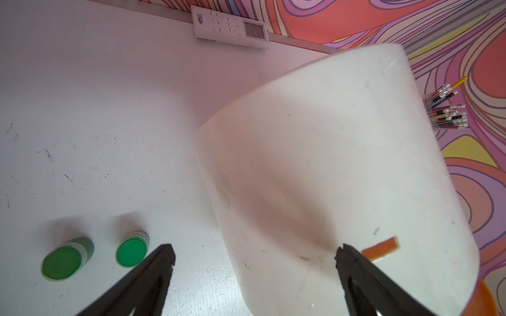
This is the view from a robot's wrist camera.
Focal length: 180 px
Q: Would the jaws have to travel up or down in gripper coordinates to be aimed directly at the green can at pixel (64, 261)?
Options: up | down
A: down
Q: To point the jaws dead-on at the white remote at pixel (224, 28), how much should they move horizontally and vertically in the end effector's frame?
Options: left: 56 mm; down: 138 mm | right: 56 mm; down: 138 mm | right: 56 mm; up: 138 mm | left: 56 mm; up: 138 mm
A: left: 56 mm; up: 138 mm
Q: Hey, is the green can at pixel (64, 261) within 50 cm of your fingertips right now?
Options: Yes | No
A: Yes
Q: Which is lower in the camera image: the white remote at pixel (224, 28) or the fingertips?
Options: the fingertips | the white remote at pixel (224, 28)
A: the fingertips
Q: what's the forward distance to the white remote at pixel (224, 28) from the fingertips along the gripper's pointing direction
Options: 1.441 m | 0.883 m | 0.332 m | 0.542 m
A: 0.332 m
